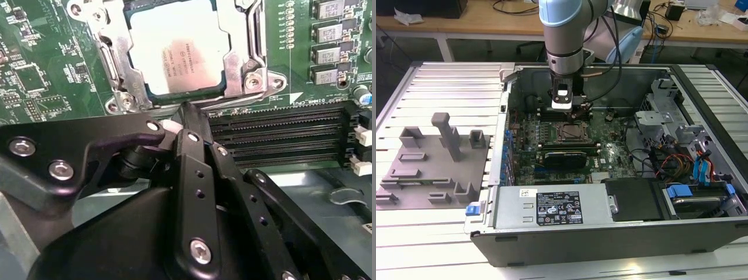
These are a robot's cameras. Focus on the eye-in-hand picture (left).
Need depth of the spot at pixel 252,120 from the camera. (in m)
0.157 metres
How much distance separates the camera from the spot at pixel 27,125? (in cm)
7.5 centimetres
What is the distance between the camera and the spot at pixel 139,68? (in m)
0.140 metres
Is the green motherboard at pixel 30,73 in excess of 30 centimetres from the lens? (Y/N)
N
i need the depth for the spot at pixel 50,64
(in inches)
5.9 inches
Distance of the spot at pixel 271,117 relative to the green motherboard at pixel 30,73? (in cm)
14.4 centimetres
